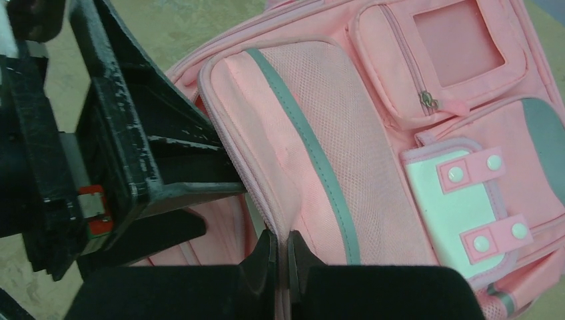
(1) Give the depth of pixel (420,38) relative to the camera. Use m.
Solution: 0.235 m
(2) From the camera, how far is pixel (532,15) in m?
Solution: 0.396 m
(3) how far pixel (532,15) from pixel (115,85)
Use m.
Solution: 0.527 m
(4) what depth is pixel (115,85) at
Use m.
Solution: 0.101 m
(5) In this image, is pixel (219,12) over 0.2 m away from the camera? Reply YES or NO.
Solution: YES
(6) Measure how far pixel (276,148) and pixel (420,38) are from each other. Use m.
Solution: 0.163 m
